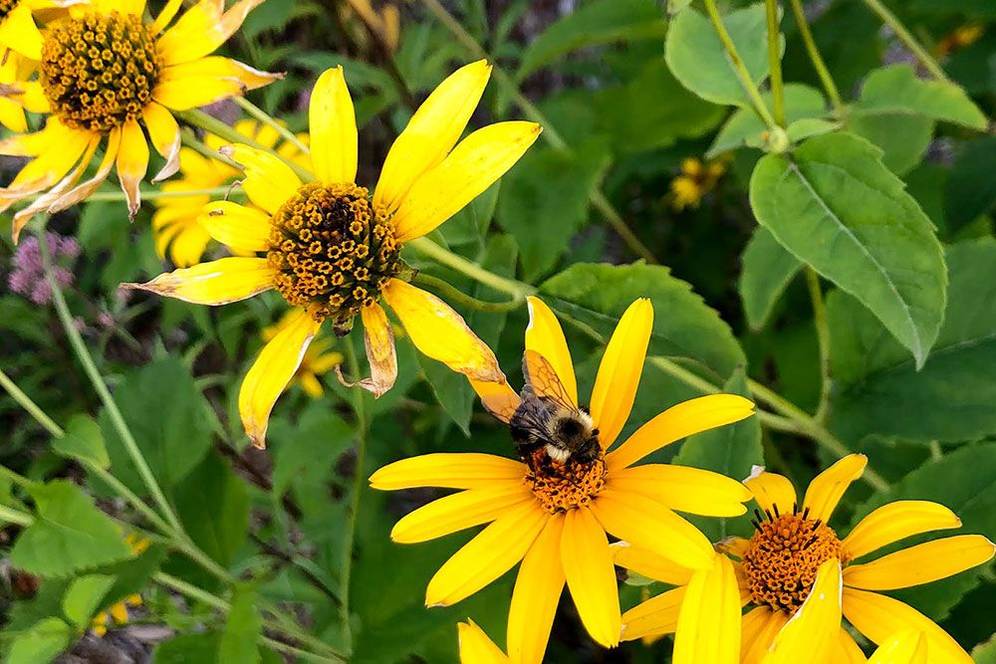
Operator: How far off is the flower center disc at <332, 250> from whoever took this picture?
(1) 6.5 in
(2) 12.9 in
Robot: 1
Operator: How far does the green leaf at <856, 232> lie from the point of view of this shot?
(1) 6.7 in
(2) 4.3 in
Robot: 1
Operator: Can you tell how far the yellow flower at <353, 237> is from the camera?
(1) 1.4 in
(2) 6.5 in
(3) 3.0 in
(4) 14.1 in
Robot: 2
